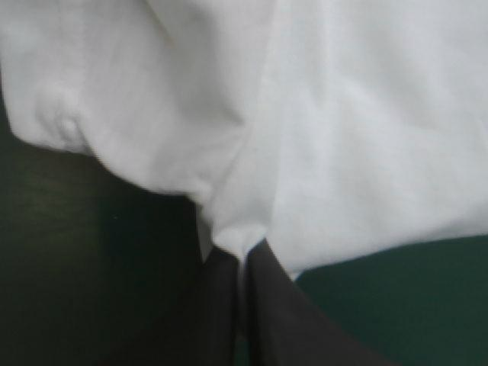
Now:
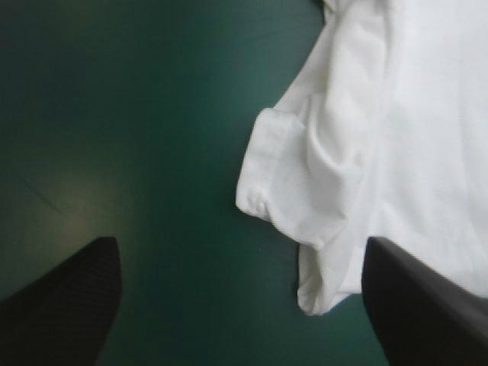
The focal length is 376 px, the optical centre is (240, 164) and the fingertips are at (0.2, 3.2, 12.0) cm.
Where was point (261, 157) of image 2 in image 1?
[40, 9]
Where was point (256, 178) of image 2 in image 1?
[46, 64]
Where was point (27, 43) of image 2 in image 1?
out of view
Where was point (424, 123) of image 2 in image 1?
out of view
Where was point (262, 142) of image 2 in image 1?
out of view
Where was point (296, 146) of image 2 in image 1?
out of view
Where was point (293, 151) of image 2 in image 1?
out of view
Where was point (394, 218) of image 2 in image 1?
[369, 107]
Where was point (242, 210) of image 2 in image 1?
[29, 142]
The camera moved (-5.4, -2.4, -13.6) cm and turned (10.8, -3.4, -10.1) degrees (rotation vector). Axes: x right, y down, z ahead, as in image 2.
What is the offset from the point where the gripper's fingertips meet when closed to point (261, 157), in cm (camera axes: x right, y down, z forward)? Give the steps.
Match in image 1: (40, 9)
Lens distortion: small
Corrected for the turn = (40, 9) rotated by (-10.8, 3.4, 10.1) degrees = (100, 62)
Parallax in x = 100 - 261 = -161 px
Pixels from centre = 100 - 240 = -140 px
Depth = (focal length * move right - pixels from centre * move ahead) / parallax = (376 * (-5.4) - (-140) * (-13.6)) / (-161) = (-2030.4 - 1904) / (-161) = -3934.4 / (-161) = 24.4 cm
Right of the camera = (x - centre x) * depth / focal length = (261 - 240) * 24.4 / 376 = 1.4 cm
Down from the camera = (y - centre y) * depth / focal length = (157 - 164) * 24.4 / 376 = -0.5 cm
Offset = (right, down, depth) - fingertips = (1.4, -0.5, 24.4) - (0.2, 3.2, 12.0) = (1.2, -3.7, 12.4) cm
Between the fingers? no
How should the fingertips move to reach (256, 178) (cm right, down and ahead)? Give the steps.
Match in image 1: (46, 64)
Lens distortion: small
Corrected for the turn = (46, 64) rotated by (-10.8, 3.4, 10.1) degrees = (93, 110)
Parallax in x = 93 - 256 = -163 px
Pixels from centre = 93 - 240 = -147 px
Depth = (focal length * move right - pixels from centre * move ahead) / parallax = (376 * (-5.4) - (-147) * (-13.6)) / (-163) = (-2030.4 - 1999.2) / (-163) = -4029.6 / (-163) = 24.7 cm
Right of the camera = (x - centre x) * depth / focal length = (256 - 240) * 24.7 / 376 = 1.1 cm
Down from the camera = (y - centre y) * depth / focal length = (178 - 164) * 24.7 / 376 = 0.9 cm
Offset = (right, down, depth) - fingertips = (1.1, 0.9, 24.7) - (0.2, 3.2, 12.0) = (0.9, -2.3, 12.7) cm
Between the fingers? no
